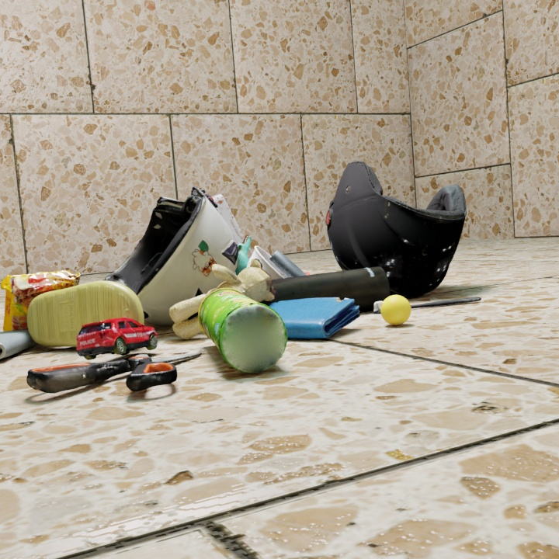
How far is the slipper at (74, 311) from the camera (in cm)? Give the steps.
Edge pixels: (27, 327), (139, 299)
Actual span parallel to the image plane ≈ 15.8 cm
Span in the image = √((139 - 27)² + (327 - 299)²) = 115 px
Focal length ≈ 710 px
Depth = focal length · actual span / span in the image = 710 · 15.8 / 115 = 97.5 cm
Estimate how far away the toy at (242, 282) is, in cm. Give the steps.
Edge pixels: (169, 316), (266, 271)
Actual span parallel to the image plane ≈ 14.8 cm
Span in the image = √((266 - 169)² + (316 - 271)²) = 107 px
Depth = focal length · actual span / span in the image = 710 · 14.8 / 107 = 98.2 cm
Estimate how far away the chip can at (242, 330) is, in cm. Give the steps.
Edge pixels: (198, 309), (284, 352)
Actual span parallel to the image plane ≈ 10.8 cm
Span in the image = √((284 - 198)² + (352 - 309)²) = 96 px
Depth = focal length · actual span / span in the image = 710 · 10.8 / 96 = 79.9 cm
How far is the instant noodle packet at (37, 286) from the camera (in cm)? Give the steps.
Edge pixels: (0, 282), (79, 282)
Actual span parallel to the image plane ≈ 11.5 cm
Span in the image = 79 - 0 = 79 px
Depth = focal length · actual span / span in the image = 710 · 11.5 / 79 = 103.4 cm
